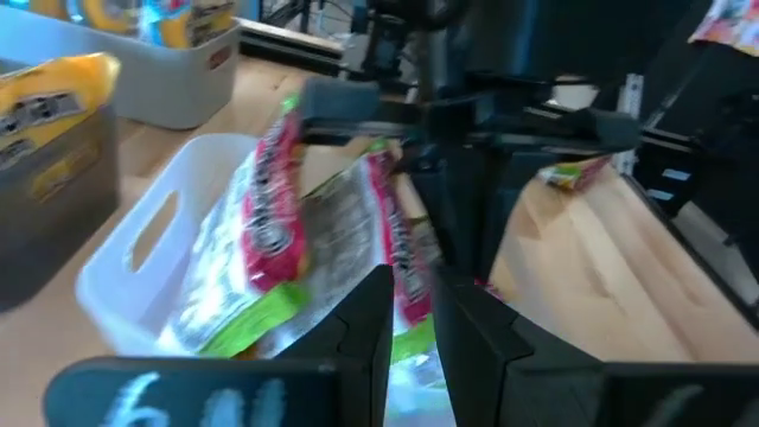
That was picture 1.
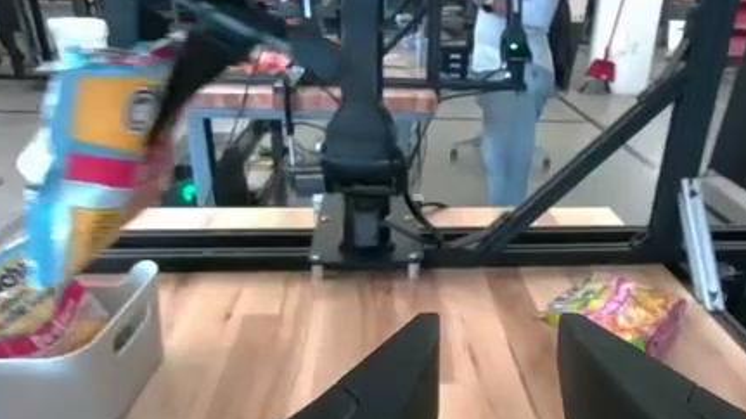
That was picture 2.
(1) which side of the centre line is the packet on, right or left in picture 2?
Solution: right
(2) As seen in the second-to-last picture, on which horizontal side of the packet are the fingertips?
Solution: right
